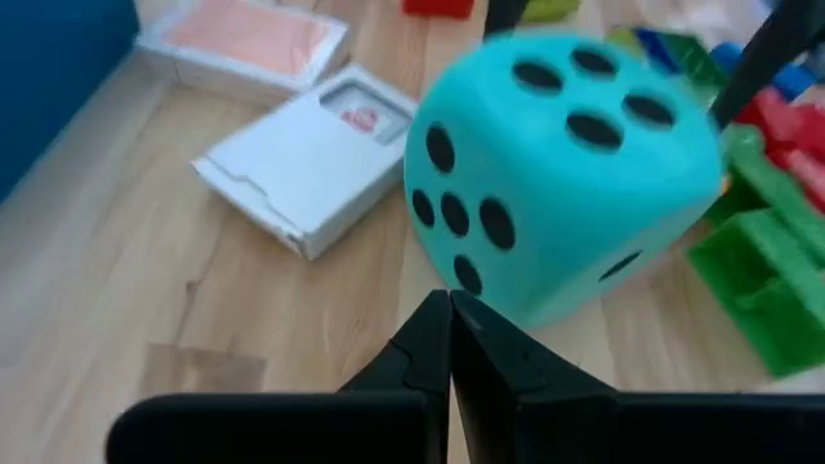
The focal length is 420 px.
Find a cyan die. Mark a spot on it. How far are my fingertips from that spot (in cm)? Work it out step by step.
Where the fingertips would meet: pixel (454, 309), depth ≈ 11.0 cm
Cyan die: pixel (562, 160), depth ≈ 10.9 cm
Ahead = object depth - fingertip depth = 10.9 - 11.0 = -0.1 cm
Right of the fingertips ≈ 2.8 cm
Down from the fingertips ≈ -3.9 cm
Straight-line distance = √(ahead² + right² + down²) = √((-0.1)² + 2.8² + (-3.9)²) = 4.8 cm
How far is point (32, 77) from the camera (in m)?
0.166
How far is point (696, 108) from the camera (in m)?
0.130
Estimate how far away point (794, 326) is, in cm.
16.6
